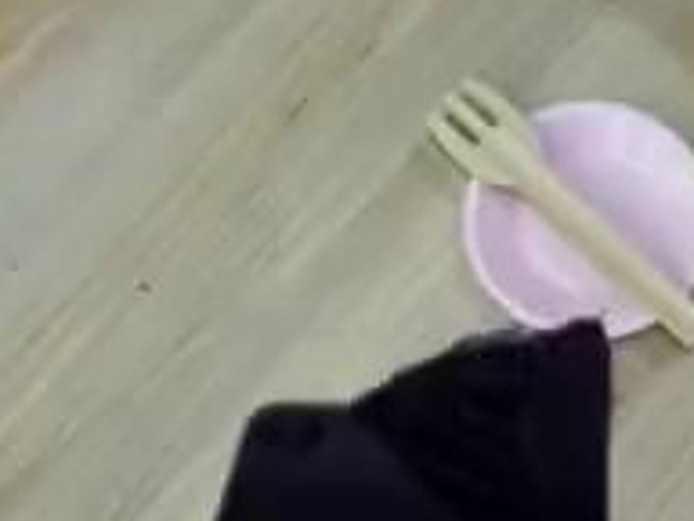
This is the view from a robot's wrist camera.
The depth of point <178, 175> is 0.45 meters.
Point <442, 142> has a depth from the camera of 0.43 meters.
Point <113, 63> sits 0.46 meters from the camera.
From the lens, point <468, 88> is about 0.42 meters away.
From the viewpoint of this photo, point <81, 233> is 0.45 meters away.
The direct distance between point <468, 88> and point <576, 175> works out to 0.04 meters.
